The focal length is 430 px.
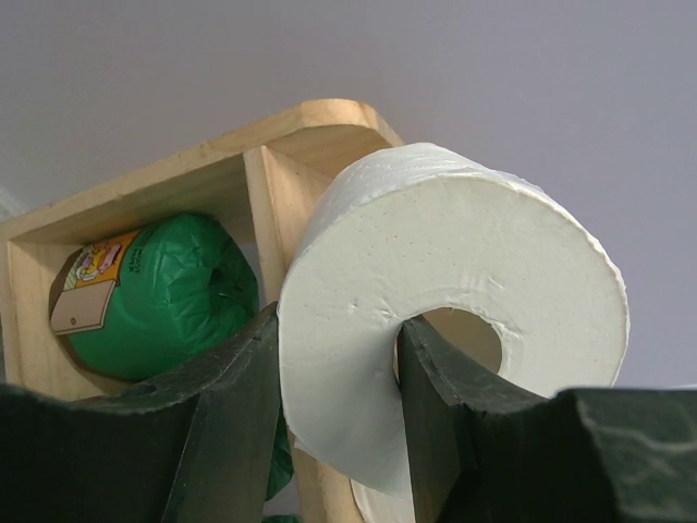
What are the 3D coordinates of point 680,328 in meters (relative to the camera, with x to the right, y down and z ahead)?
(0.370, 0.079, 0.484)

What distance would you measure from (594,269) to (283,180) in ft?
0.523

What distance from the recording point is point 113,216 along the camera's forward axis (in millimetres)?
287

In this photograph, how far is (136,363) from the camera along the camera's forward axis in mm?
297

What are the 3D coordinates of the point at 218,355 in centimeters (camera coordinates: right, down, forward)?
(-3.0, 2.1, 9.4)

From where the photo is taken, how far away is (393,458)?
0.474ft

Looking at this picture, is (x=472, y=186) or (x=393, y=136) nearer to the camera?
(x=472, y=186)

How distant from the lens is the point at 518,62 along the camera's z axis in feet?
1.165

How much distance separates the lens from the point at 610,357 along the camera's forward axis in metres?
0.133

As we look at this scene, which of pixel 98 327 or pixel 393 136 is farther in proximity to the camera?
pixel 98 327

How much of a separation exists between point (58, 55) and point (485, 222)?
0.438 meters

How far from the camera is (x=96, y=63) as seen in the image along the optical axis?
15.15 inches

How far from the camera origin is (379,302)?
131 millimetres

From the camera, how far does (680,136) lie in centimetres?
36.9

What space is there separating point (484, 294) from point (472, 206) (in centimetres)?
2.7

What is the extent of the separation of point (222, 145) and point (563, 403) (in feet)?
0.742

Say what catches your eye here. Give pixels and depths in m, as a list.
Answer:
- end roll (457, 272): 0.127 m

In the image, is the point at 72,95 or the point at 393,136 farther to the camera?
the point at 72,95
